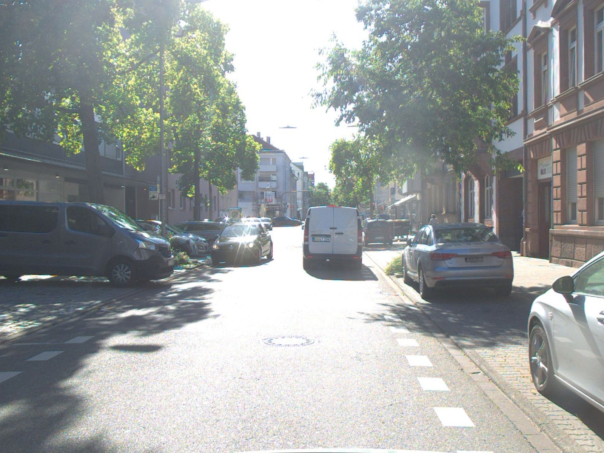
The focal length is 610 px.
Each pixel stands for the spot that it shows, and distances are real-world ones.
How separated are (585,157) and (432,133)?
4.78 m

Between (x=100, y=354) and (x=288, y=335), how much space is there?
2359 mm

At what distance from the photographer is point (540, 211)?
22147mm

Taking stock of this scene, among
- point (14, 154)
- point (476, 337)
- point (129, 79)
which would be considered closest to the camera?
point (476, 337)

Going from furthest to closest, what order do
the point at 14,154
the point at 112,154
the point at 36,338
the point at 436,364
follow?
the point at 112,154 > the point at 14,154 > the point at 36,338 > the point at 436,364

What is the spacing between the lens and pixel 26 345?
806 centimetres

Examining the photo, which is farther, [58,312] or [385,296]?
[385,296]

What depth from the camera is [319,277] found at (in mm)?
16173

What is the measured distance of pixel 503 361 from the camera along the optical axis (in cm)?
672

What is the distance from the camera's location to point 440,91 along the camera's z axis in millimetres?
16635

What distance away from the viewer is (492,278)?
447 inches

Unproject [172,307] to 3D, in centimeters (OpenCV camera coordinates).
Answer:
(-233, 139, 1104)

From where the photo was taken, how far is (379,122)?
16.2m

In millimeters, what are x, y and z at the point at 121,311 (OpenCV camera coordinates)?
(-3190, 1430, 10862)

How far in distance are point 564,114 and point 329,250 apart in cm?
832

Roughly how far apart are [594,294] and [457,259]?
6.89 metres

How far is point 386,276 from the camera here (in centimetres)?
1659

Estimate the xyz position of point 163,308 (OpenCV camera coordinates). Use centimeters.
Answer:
(-248, 140, 1097)

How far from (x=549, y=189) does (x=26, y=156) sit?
2252cm

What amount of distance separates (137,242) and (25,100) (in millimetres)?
5215

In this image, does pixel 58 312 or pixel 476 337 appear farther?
pixel 58 312

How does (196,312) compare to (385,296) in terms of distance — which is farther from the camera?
(385,296)

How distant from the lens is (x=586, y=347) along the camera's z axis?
4533mm
